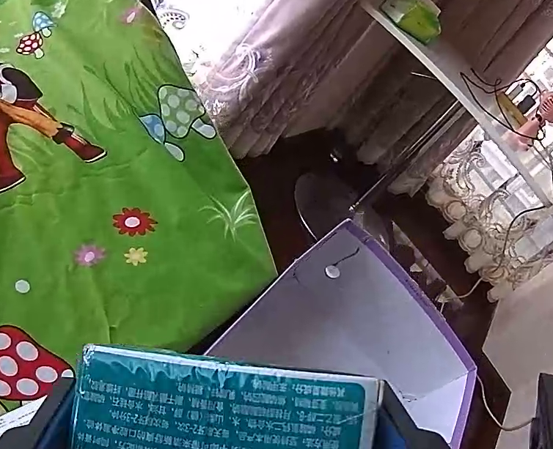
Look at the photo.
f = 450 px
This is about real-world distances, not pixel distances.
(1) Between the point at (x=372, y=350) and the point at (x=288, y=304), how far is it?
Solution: 0.129 m
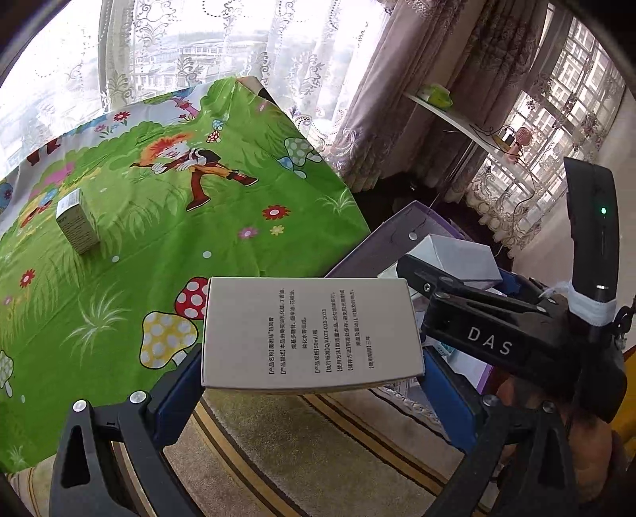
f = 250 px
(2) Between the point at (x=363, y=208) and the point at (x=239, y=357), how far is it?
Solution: 1.296 m
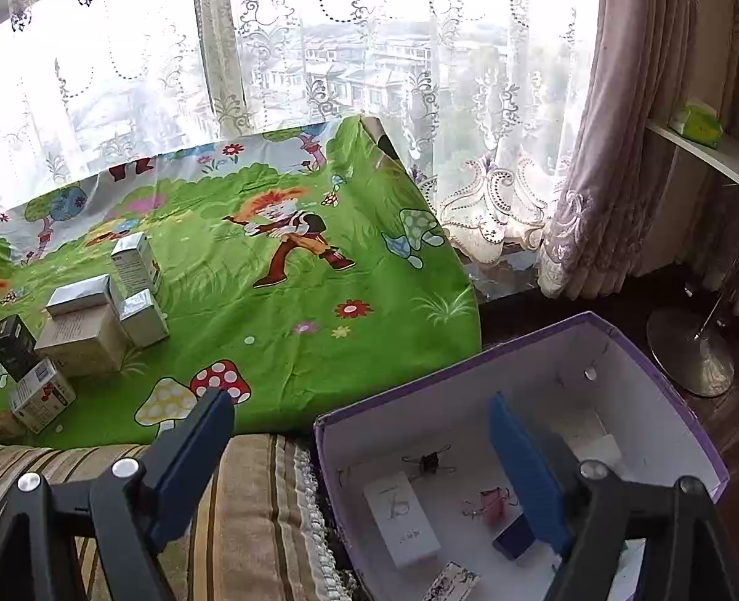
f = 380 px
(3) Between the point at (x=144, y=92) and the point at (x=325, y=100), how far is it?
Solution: 0.400 m
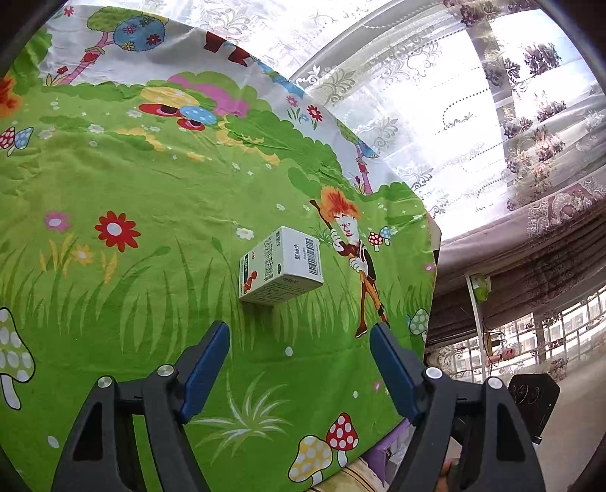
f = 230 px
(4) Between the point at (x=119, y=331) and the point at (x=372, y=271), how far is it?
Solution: 0.380 m
